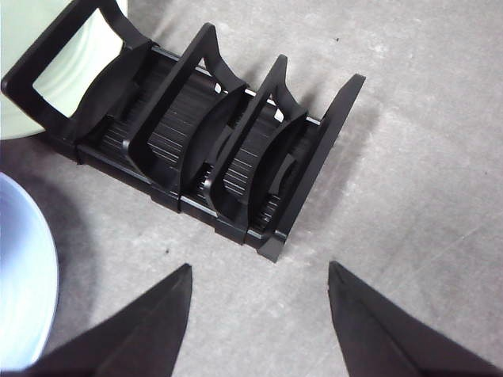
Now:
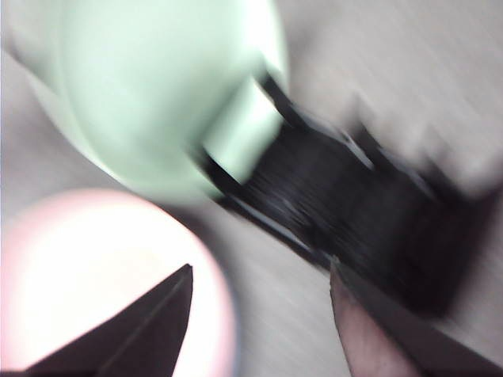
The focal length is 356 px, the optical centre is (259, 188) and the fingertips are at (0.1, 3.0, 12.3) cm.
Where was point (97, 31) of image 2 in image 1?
out of view
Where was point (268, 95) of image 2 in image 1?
[106, 19]
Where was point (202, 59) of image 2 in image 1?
out of view
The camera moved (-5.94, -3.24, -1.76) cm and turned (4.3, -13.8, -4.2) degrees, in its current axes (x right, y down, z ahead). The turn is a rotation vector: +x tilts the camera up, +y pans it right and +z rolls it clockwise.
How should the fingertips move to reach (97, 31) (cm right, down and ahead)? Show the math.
In image 1: out of view, so can't triangulate
Depth ≈ 24.5 cm
Right of the camera = (x − centre x) × depth / focal length = (97 − 259) × 24.5 / 356 = -11.1 cm
Down from the camera = (y − centre y) × depth / focal length = (31 − 188) × 24.5 / 356 = -10.8 cm
Offset = (right, down, depth) − fingertips = (-11.1, -10.8, 24.5) − (0.1, 3.0, 12.3) = (-11.2, -13.8, 12.2) cm
Between the fingers? no
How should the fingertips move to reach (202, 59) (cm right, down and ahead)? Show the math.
In image 1: out of view, so can't triangulate
Depth ≈ 31.7 cm
Right of the camera = (x − centre x) × depth / focal length = (202 − 259) × 31.7 / 356 = -5.1 cm
Down from the camera = (y − centre y) × depth / focal length = (59 − 188) × 31.7 / 356 = -11.5 cm
Offset = (right, down, depth) − fingertips = (-5.1, -11.5, 31.7) − (0.1, 3.0, 12.3) = (-5.2, -14.5, 19.4) cm
Between the fingers? no
